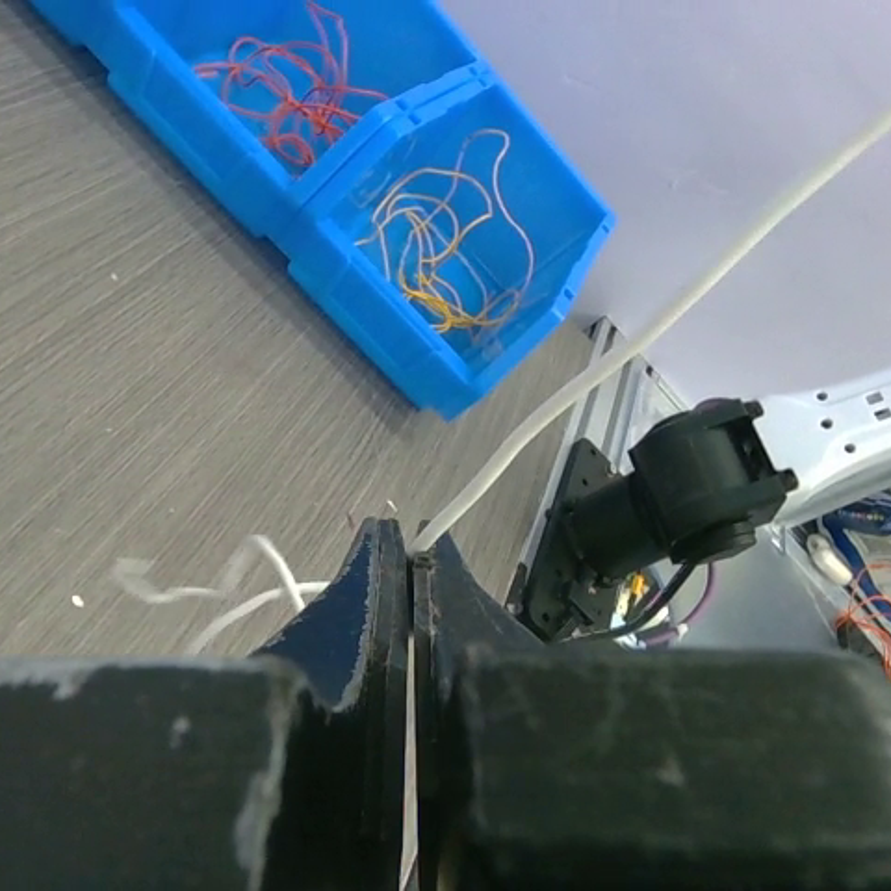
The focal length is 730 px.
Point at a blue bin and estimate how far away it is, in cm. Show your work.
Pixel: (444, 372)
Endpoints: (364, 146), (545, 335)
Span in pixels = sqrt((545 - 364)^2 + (335 - 146)^2) = 262 px
True span ≈ 14.7 cm
Distance = focal length * true span / span in pixels = 730 * 14.7 / 262 = 41.0 cm
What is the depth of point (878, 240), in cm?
63.2
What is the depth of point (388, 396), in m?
0.470
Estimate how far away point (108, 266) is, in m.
0.372
